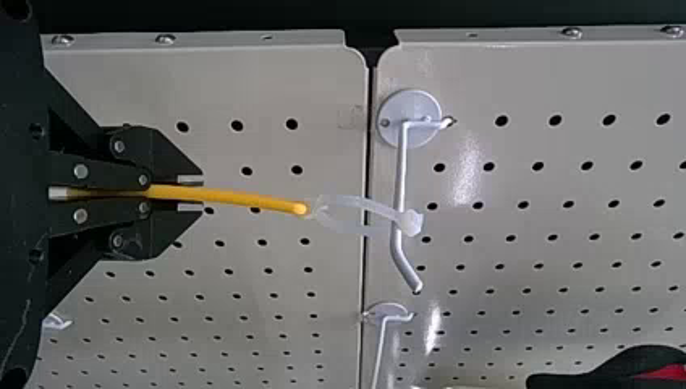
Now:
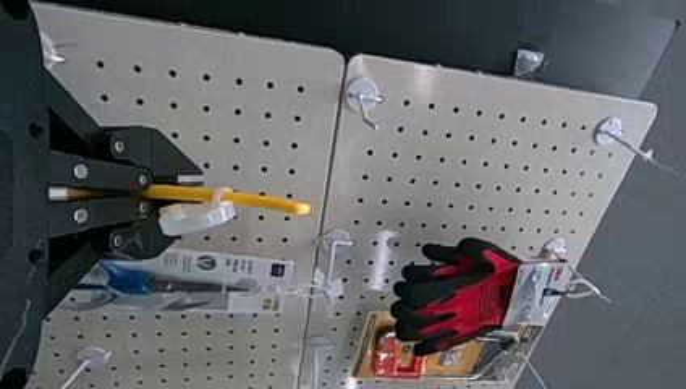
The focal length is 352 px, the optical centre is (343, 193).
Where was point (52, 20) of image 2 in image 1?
out of view
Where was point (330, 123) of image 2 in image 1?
[357, 172]
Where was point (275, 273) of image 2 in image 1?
out of view
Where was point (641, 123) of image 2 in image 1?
out of view
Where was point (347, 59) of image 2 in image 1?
[374, 54]
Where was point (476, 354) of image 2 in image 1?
out of view
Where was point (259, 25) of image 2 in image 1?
[198, 13]
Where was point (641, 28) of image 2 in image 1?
out of view
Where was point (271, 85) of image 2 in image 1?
[240, 122]
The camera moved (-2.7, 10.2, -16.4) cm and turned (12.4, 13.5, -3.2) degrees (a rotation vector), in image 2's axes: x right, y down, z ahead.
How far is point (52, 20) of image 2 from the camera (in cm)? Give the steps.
In image 1: out of view, so can't triangulate
Estimated depth ≈ 28.2 cm
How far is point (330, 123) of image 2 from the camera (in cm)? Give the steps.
In image 1: (357, 172)
Lens distortion: small
Without the rotation = (357, 172) rotated by (-12.4, -13.5, 3.2) degrees = (272, 248)
Parallax in y = 248 - 123 = 125 px
Pixels from centre = 248 - 193 = 55 px
Depth = (focal length × move down - pixels from centre × move ahead) / parallax = (352 × 10.2 - 55 × (-16.4)) / 125 = (3590.4 - (-902)) / 125 = 4492.4 / 125 = 35.9 cm
